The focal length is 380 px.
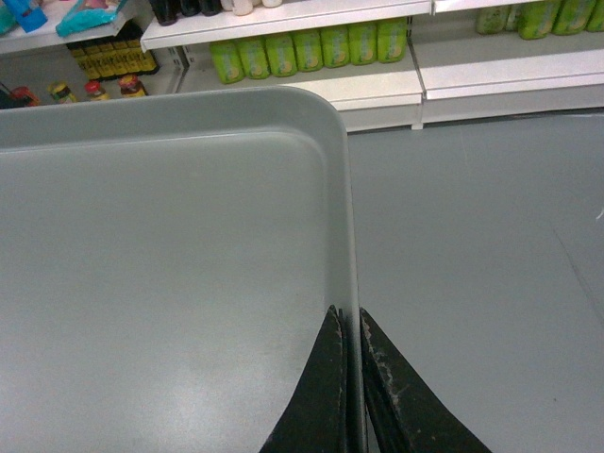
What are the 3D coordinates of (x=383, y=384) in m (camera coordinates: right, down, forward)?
(0.014, 0.029, 0.071)

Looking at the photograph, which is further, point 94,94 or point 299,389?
point 94,94

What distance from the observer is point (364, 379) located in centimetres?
8.0

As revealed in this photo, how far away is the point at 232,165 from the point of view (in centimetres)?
14.8

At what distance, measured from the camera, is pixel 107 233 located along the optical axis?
134 mm

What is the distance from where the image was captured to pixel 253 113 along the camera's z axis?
0.492 feet

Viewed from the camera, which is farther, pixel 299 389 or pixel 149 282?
pixel 149 282

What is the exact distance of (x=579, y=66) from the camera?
1.198m

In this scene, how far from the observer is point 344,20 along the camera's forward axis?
3.624 feet

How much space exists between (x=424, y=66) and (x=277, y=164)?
135.4cm

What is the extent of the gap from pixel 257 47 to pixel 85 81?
81.5 cm

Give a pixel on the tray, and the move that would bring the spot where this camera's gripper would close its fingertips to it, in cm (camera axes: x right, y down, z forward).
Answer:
(171, 283), offset (-5.2, -0.7, 1.8)

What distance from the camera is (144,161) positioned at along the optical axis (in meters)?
0.155

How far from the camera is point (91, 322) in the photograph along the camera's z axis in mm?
114

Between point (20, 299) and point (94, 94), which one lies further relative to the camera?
point (94, 94)

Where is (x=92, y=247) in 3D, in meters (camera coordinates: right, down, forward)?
(-0.075, 0.005, 0.131)

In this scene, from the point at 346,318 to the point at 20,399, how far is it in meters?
0.093

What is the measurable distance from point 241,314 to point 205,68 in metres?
1.627
